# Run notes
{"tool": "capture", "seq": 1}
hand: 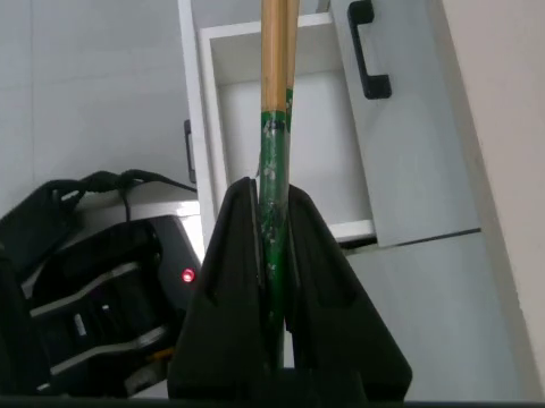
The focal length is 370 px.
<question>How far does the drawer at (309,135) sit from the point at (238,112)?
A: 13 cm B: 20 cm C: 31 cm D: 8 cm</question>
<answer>A</answer>
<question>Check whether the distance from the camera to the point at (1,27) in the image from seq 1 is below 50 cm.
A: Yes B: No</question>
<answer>B</answer>
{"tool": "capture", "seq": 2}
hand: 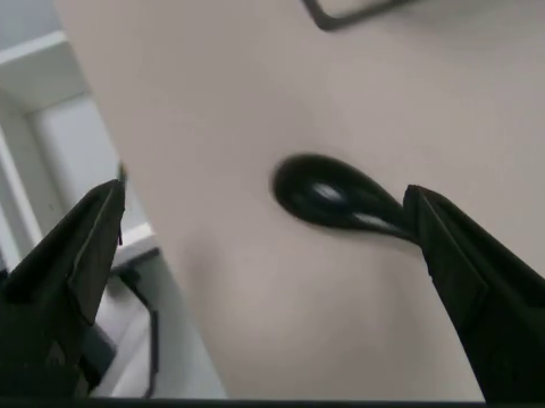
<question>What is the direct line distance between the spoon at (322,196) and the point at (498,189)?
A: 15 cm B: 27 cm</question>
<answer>A</answer>
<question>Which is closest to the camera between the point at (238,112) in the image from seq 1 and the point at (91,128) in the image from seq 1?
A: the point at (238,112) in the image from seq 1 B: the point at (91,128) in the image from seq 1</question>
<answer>A</answer>
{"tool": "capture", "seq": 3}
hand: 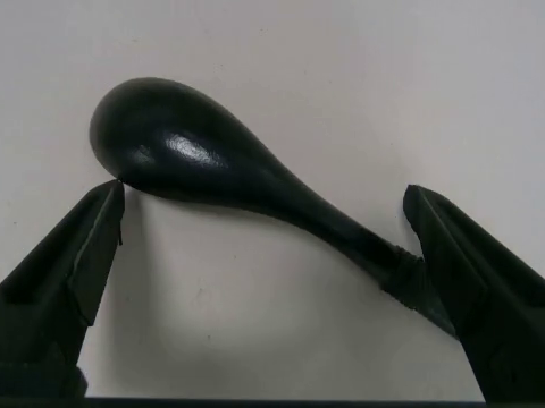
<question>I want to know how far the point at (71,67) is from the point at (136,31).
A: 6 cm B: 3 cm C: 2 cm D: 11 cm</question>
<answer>B</answer>
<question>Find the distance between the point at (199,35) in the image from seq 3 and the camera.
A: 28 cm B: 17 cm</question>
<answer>B</answer>
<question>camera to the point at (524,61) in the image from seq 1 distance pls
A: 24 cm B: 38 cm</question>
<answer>A</answer>
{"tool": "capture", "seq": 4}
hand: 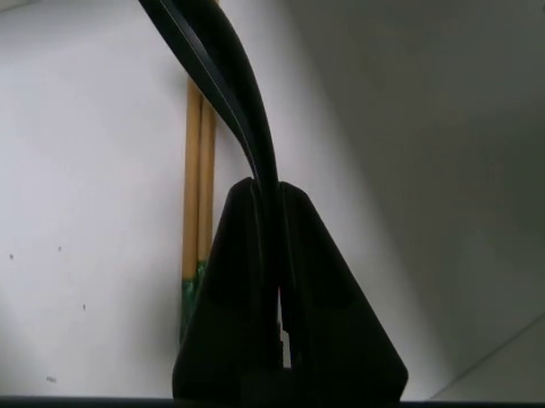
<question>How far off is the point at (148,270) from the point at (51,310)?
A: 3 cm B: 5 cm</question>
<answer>B</answer>
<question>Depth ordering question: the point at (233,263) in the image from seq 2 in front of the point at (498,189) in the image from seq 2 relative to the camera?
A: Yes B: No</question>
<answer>A</answer>
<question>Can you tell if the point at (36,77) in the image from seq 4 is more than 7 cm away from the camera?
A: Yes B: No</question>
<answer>A</answer>
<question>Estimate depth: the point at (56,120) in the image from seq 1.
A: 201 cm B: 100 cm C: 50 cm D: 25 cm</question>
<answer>B</answer>
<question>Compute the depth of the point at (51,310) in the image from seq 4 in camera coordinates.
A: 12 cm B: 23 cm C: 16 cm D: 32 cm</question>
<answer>C</answer>
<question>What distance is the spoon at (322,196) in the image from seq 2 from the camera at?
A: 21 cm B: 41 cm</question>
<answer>A</answer>
